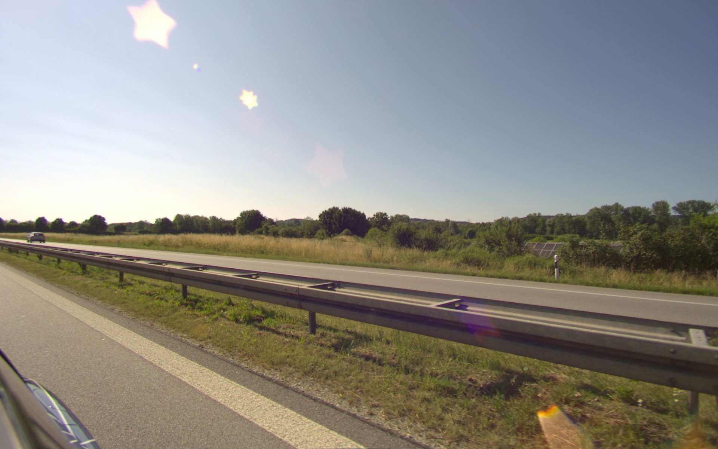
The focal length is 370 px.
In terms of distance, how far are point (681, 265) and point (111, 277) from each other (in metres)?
25.8

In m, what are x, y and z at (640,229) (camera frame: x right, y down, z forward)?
(15.54, 0.34, 20.19)

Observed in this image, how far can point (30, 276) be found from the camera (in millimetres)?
12254

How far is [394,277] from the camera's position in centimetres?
1396

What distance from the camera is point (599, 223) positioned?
21859mm

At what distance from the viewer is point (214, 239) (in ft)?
132

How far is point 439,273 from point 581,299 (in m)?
7.85

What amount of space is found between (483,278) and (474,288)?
3523 mm

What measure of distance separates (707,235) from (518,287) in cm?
1470

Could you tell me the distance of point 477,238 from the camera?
28382mm

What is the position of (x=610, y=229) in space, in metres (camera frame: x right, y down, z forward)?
(14.97, 0.36, 21.72)

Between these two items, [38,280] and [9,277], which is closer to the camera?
[38,280]

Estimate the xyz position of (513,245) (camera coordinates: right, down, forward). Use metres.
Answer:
(11.01, 1.48, 25.74)

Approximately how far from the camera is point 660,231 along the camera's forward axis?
65.5 ft

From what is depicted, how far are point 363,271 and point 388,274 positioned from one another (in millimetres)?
1445

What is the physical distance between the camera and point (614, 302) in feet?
28.4

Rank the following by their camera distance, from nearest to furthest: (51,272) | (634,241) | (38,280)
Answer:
(38,280) < (51,272) < (634,241)

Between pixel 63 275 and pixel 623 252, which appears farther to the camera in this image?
pixel 623 252

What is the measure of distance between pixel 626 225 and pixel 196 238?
41206mm

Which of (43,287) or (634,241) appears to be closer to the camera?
(43,287)

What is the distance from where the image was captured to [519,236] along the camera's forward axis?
84.8 feet

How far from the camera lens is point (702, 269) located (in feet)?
64.2

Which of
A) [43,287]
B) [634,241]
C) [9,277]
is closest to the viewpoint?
[43,287]
